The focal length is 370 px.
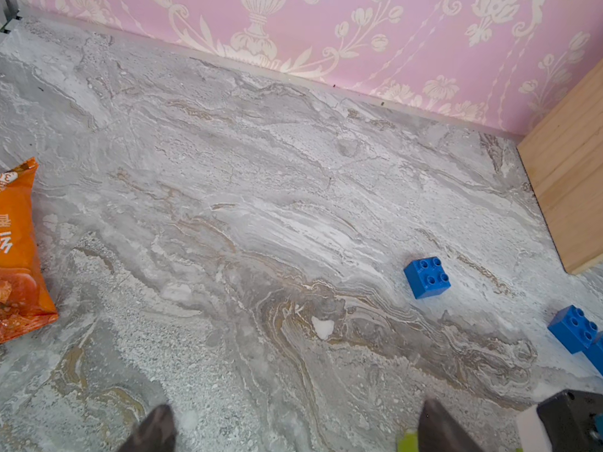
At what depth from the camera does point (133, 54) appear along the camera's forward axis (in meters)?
0.450

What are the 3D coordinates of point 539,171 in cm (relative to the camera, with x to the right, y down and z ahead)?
(32.7, -7.1, 50.9)

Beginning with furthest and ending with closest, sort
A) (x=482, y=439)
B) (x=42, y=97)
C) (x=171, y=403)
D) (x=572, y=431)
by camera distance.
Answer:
(x=42, y=97), (x=482, y=439), (x=171, y=403), (x=572, y=431)

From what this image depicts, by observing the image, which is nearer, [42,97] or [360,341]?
[360,341]

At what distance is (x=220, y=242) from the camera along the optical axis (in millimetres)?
351

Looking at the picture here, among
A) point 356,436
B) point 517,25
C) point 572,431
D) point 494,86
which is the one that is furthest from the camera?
point 494,86

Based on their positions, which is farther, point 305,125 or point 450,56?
point 450,56

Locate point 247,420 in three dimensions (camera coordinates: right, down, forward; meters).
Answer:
(-0.040, 0.135, 0.281)

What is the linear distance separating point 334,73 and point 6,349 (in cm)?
47.5

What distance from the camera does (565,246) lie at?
45.3cm

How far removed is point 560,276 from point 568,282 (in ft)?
0.034

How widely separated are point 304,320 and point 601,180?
37.0cm

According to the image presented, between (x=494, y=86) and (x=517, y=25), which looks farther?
(x=494, y=86)

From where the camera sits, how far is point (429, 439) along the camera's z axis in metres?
0.091

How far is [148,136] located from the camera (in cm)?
39.2

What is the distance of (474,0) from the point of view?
17.63 inches

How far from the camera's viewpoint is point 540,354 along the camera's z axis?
14.96 inches

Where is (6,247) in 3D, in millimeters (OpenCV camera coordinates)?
(-208, 14, 261)

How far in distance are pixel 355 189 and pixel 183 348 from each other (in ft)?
0.801

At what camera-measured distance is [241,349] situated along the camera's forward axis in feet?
1.003

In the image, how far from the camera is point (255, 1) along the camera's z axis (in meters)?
0.458

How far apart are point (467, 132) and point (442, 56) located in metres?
0.113

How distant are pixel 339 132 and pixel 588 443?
366 mm
